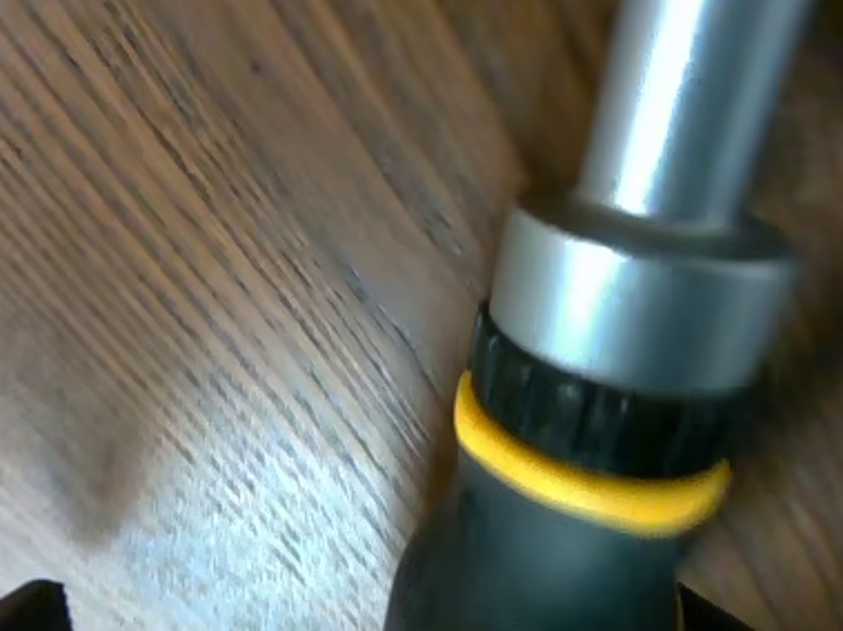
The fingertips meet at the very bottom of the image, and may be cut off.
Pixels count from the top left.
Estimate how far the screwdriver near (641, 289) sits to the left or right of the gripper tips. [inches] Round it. 1 in to the right
